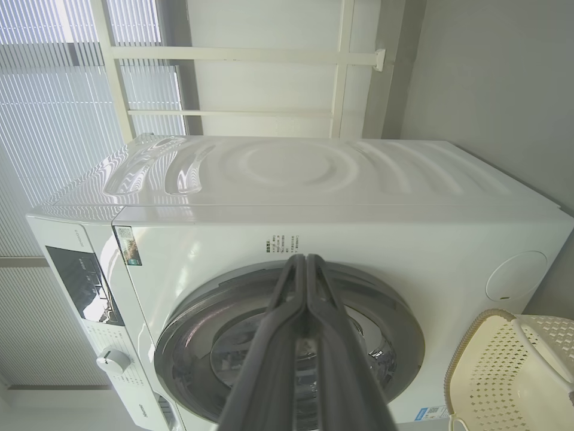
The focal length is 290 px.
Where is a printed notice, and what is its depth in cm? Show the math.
Position in the image: (283, 243)
Endpoints: (265, 244), (299, 244)
Span in pixels = 299 - 265 = 34 px
True span: about 4.8 cm
Distance = focal length * true span / span in pixels = 290 * 4.8 / 34 = 40.9 cm
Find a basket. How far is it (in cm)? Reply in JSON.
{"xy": [539, 379], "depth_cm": 53.2}
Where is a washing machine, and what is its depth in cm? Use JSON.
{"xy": [171, 232], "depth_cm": 40.9}
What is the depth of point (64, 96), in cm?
124.0
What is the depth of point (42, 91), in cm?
122.4
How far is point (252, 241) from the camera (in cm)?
42.0
